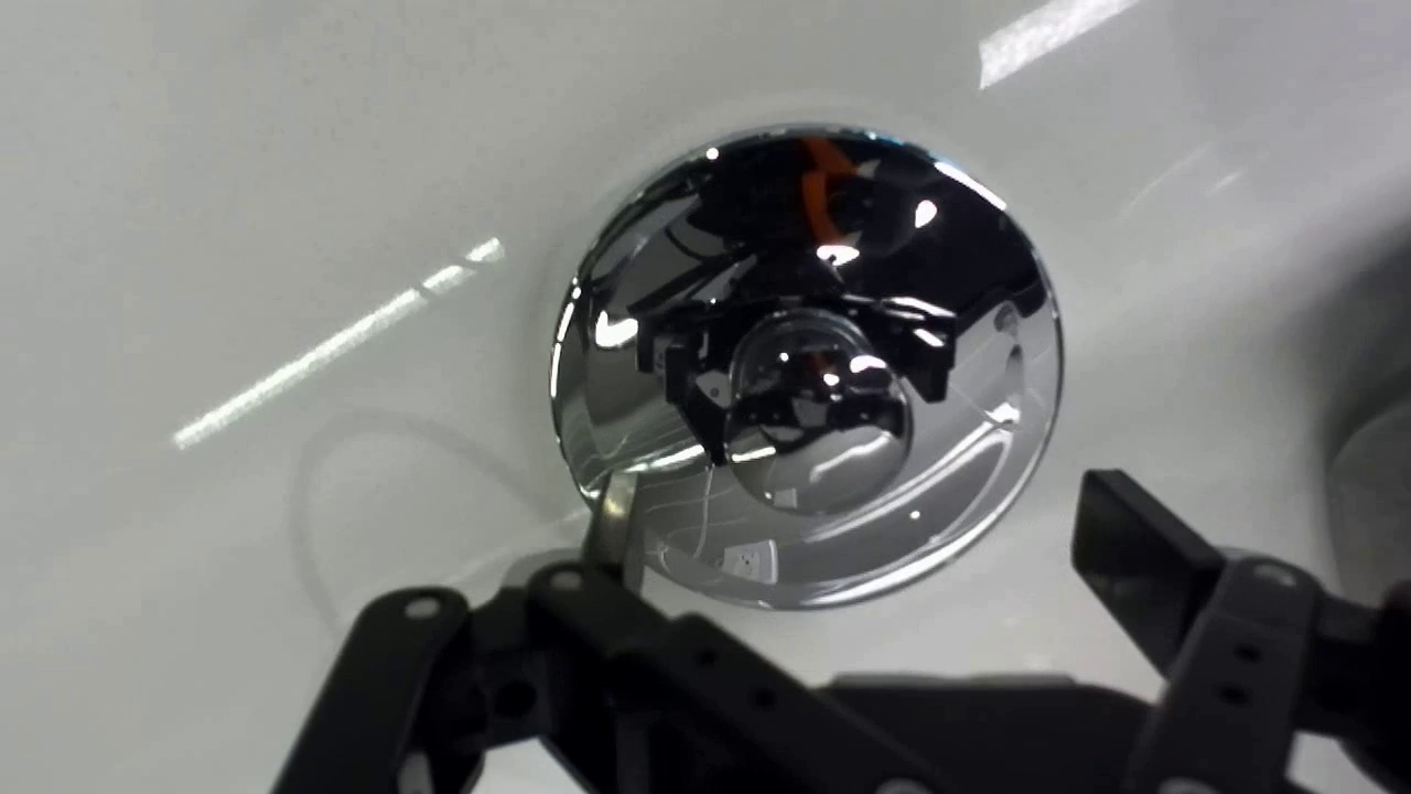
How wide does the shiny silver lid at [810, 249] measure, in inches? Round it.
roughly 5 inches
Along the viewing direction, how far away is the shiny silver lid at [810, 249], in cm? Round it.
roughly 19 centimeters
